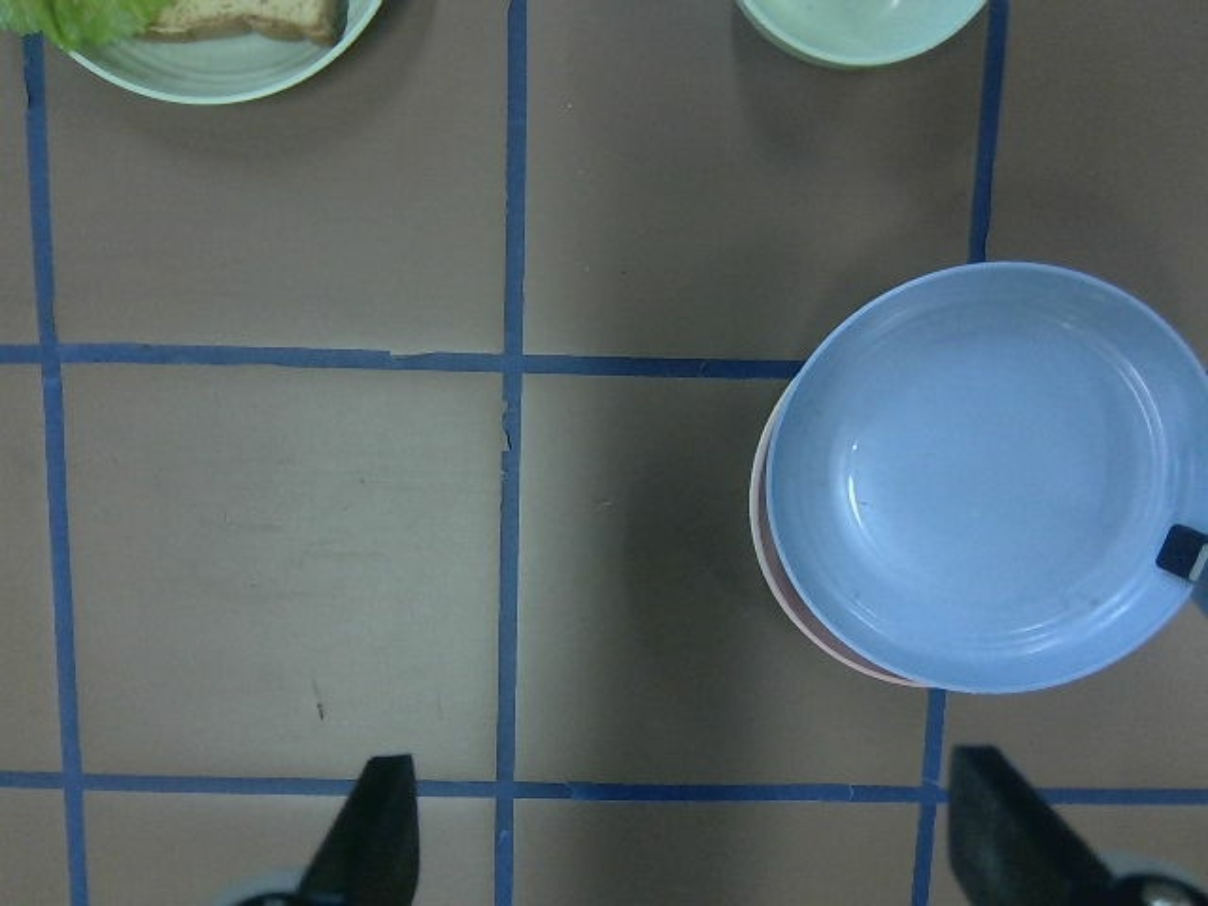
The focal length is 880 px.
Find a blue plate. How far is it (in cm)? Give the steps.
Pixel: (988, 457)
Edge pixels: (987, 265), (987, 691)
Size in pixels = 691 - 265 = 426 px
Physical size ≈ 21.9 cm
Distance from the camera = focal length × physical size / size in pixels = 880 × 21.9 / 426 = 45.2 cm
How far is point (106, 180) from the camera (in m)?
0.446
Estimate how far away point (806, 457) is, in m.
0.465
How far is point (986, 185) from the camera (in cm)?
45.8
